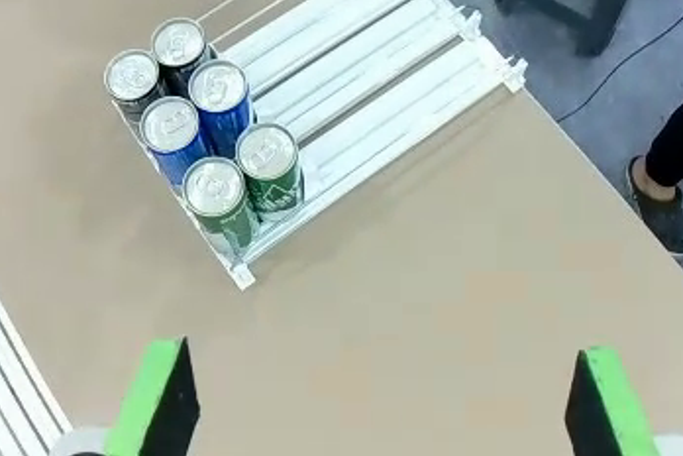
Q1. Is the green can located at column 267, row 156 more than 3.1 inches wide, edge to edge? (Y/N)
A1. N

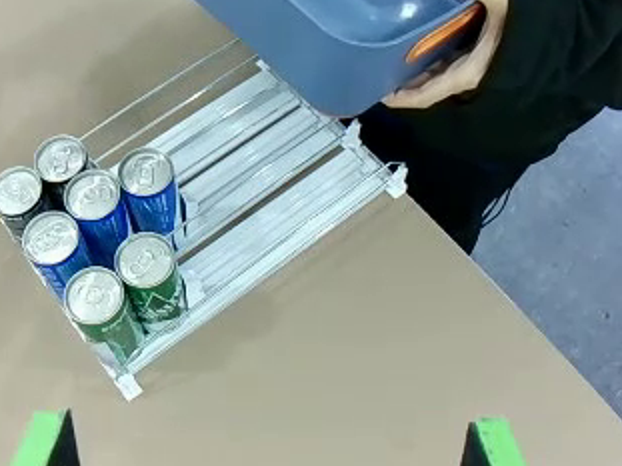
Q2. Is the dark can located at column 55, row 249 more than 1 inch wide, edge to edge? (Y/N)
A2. Y

